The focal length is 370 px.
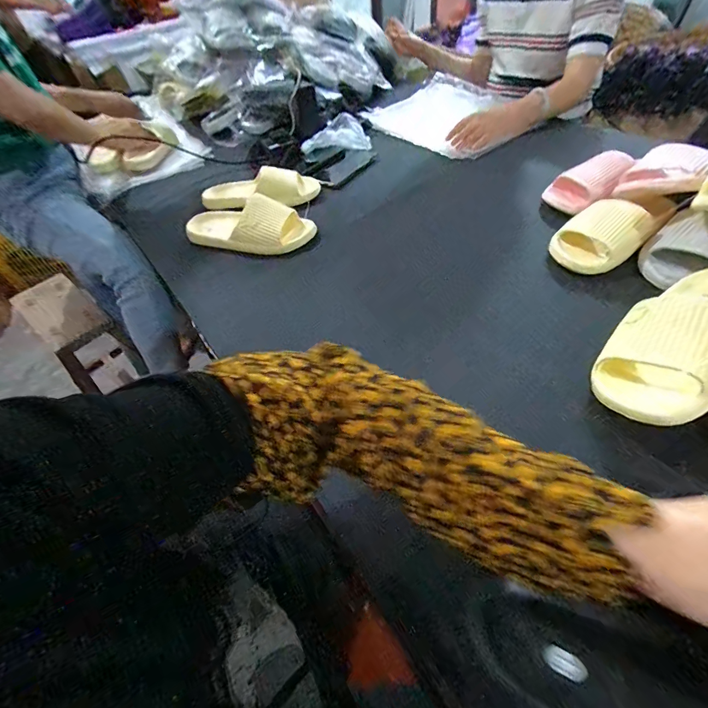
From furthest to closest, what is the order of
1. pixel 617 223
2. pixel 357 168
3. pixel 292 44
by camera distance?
pixel 292 44 → pixel 357 168 → pixel 617 223

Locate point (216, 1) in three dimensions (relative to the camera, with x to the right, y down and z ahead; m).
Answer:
(-0.437, -1.116, 1.169)

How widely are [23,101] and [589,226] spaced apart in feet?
3.787

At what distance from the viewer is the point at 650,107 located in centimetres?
173.8

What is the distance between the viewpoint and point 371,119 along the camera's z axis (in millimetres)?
1045

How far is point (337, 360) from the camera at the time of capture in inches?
10.68

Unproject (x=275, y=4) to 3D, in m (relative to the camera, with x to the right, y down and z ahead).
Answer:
(-0.247, -1.104, 1.165)

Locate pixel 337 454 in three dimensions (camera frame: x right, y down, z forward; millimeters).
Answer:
(-11, 66, 243)

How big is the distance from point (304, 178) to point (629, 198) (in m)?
0.595

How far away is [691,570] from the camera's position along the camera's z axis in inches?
7.14

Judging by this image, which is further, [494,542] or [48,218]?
[48,218]

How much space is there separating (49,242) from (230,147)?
0.524 m

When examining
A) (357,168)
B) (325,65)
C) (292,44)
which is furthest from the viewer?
(292,44)

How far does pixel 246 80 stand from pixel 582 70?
35.21 inches

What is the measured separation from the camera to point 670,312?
14.54 inches

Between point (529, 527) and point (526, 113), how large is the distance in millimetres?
1026

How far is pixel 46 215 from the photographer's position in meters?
0.879

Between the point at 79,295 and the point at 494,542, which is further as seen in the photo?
the point at 79,295

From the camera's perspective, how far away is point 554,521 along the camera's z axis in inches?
7.89

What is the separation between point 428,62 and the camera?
1.459 metres

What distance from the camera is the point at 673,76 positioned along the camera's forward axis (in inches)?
65.69

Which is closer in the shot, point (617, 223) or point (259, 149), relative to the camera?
point (617, 223)

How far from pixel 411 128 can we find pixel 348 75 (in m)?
0.232
